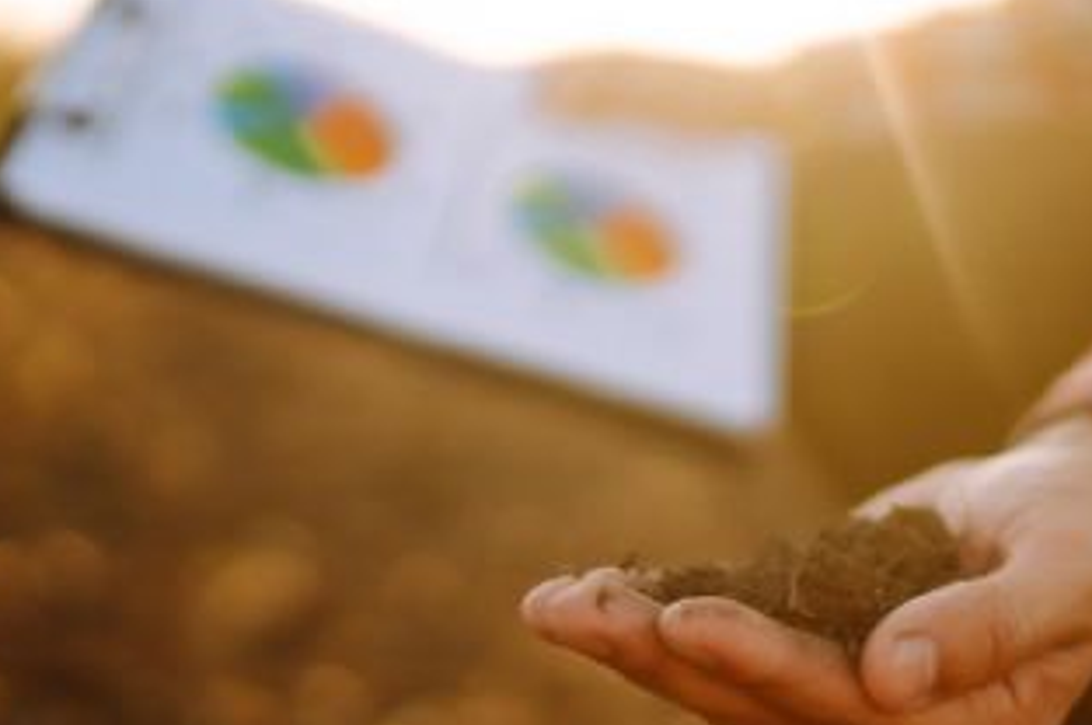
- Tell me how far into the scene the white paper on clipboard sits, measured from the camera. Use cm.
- Close to 80.4 centimetres.
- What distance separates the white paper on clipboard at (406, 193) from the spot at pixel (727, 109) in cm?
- It's about 13.0 centimetres.
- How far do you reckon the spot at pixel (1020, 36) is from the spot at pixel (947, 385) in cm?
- I get 13.3 centimetres.
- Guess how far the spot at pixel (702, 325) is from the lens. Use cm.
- That's 78.2 centimetres.
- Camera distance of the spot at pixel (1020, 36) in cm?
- That's 76.3 centimetres.
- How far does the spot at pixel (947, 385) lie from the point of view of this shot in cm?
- Roughly 78.8 centimetres from the viewpoint.
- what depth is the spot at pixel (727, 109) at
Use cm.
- 81.2 centimetres.
